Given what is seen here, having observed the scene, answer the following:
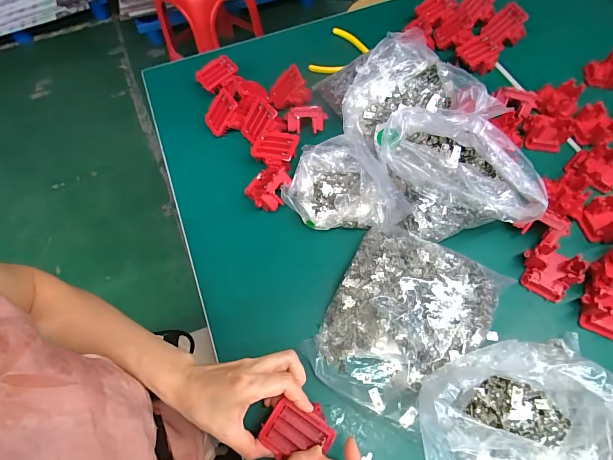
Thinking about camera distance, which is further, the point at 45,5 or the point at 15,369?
the point at 45,5

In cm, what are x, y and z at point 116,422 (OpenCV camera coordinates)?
(-15.1, 15.2, 27.7)

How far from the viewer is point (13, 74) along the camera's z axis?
182.3 centimetres

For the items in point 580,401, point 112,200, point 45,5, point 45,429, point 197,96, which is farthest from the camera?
point 45,5

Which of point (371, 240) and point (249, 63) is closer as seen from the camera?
point (371, 240)

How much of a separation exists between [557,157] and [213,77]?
22.36 inches

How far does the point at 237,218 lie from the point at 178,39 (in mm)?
1598

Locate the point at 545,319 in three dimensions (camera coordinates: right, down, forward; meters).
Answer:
(0.292, 0.109, 0.428)

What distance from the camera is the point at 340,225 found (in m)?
0.480

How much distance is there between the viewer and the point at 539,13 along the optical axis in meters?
0.707

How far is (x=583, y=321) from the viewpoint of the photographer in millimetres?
422

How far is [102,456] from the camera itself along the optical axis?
248 millimetres

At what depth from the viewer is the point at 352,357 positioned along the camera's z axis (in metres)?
0.414

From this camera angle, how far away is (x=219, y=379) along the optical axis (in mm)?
343

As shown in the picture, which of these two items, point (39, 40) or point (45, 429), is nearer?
point (45, 429)

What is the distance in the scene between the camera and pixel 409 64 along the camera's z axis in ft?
1.740

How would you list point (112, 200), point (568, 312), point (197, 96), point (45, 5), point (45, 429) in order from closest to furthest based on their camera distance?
1. point (45, 429)
2. point (568, 312)
3. point (197, 96)
4. point (112, 200)
5. point (45, 5)

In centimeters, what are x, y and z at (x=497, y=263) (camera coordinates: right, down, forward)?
(25.5, 4.4, 46.7)

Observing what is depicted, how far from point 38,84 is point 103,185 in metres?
0.842

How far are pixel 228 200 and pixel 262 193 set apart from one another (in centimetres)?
6.7

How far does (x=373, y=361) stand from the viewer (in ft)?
1.347

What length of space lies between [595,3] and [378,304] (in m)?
0.791

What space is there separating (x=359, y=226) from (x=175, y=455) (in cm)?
34.9
